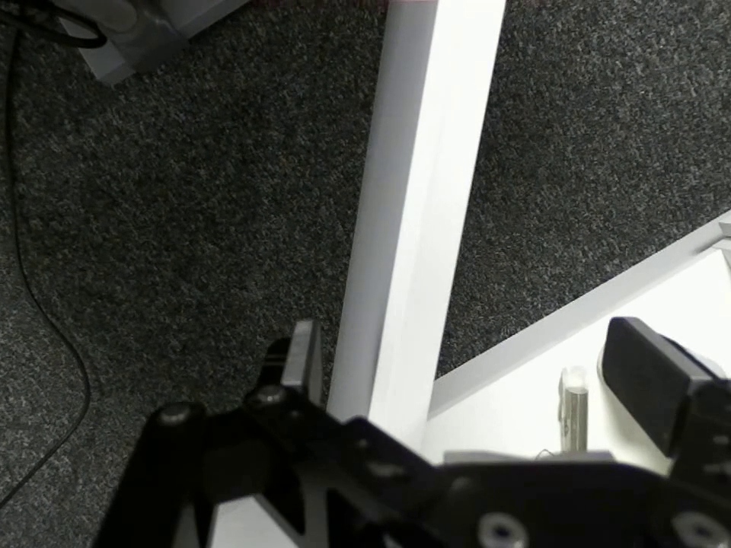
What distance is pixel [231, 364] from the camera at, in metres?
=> 0.820
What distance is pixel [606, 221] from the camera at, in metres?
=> 0.792
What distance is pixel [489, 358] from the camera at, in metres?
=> 0.768
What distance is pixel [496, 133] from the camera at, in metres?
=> 0.765
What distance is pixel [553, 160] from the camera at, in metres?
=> 0.773
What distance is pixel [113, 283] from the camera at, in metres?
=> 0.793
